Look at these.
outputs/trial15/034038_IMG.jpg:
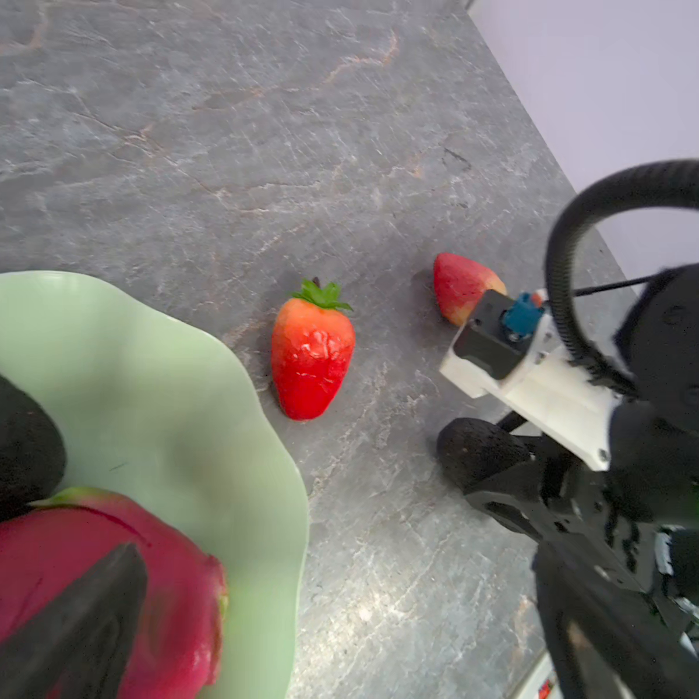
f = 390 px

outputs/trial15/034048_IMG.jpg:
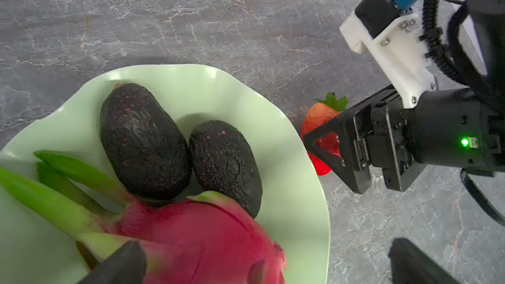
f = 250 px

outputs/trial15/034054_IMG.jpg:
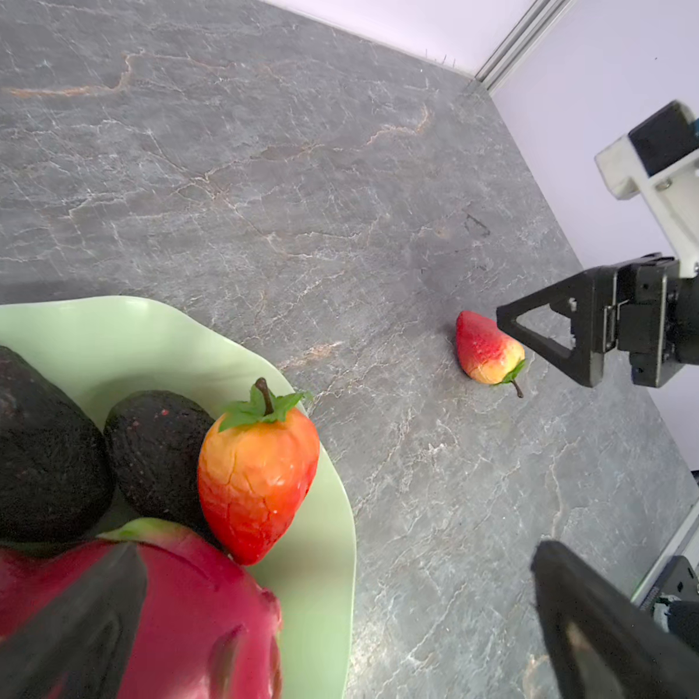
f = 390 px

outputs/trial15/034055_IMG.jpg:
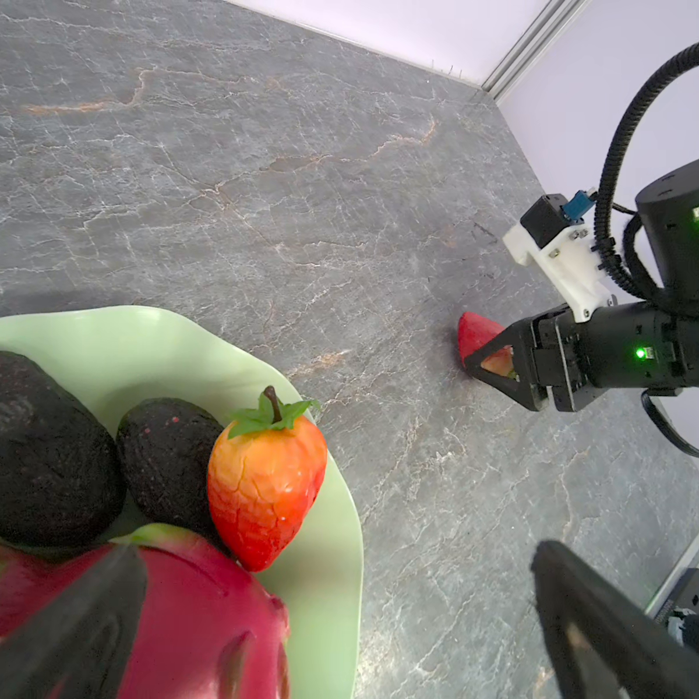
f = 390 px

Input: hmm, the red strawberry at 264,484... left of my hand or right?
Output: Going by the photo, left.
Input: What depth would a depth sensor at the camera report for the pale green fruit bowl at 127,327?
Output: 19.7 cm from the camera.
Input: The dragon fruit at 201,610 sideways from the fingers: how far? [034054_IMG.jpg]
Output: For the dragon fruit at 201,610: 4.5 cm left.
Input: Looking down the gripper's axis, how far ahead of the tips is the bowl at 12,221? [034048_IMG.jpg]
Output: I'd say 3.9 cm.
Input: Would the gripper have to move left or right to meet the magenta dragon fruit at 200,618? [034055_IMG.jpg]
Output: Confirmed: left.
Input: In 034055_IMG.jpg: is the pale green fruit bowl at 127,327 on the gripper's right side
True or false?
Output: False.
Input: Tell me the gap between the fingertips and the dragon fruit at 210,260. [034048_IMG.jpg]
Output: About 5.7 cm straight-line.
